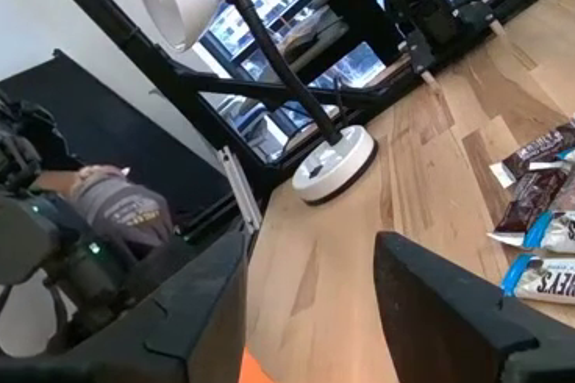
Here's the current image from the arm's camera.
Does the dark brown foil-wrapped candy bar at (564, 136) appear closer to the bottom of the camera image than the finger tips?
No.

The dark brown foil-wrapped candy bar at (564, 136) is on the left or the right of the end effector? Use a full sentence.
With respect to the fingers, the dark brown foil-wrapped candy bar at (564, 136) is located on the right.

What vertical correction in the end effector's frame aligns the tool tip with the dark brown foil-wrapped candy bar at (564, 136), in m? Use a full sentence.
The up/down move of the end effector in its own frame that lines it up with the dark brown foil-wrapped candy bar at (564, 136) is 0.056 metres down.

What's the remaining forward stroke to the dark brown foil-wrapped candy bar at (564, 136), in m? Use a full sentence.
For the fingertips to be even with the dark brown foil-wrapped candy bar at (564, 136), the arm must advance 0.269 metres.

